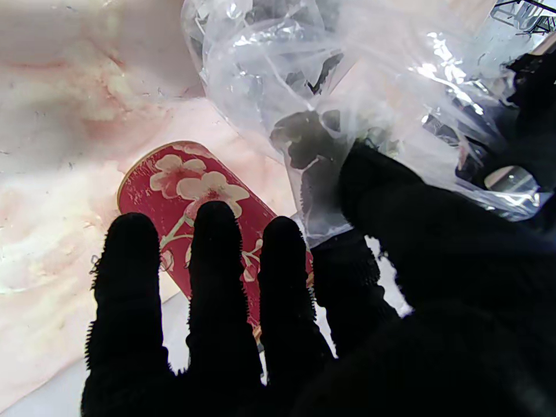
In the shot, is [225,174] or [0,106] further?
[225,174]

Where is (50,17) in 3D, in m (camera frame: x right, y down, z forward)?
(-0.120, -0.101, 0.165)

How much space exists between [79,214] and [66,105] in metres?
0.10

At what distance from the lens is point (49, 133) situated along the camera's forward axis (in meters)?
0.20

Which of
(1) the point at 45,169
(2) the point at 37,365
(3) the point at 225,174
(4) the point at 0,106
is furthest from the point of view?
(2) the point at 37,365

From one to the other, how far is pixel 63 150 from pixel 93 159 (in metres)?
0.02

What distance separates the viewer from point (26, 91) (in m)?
0.18

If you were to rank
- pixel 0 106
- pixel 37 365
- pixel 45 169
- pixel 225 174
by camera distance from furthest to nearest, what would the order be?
pixel 37 365
pixel 225 174
pixel 45 169
pixel 0 106

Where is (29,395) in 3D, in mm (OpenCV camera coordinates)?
(-282, 212, 360)

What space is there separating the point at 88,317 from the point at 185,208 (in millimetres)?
212

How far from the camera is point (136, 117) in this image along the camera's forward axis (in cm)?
24.0

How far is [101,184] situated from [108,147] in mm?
34

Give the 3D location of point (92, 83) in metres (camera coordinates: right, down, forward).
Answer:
(-0.118, -0.080, 0.202)

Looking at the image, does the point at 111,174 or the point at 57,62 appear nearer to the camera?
the point at 57,62

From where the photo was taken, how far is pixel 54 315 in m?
0.31

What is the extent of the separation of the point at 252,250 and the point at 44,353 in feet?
0.93

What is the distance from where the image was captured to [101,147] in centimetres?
23.4

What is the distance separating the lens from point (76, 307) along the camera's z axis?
1.067ft

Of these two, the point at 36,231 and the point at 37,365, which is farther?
the point at 37,365

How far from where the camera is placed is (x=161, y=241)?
249 mm

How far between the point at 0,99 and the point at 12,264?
0.13 m

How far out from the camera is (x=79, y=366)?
38.9 cm

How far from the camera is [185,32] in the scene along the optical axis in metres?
0.23
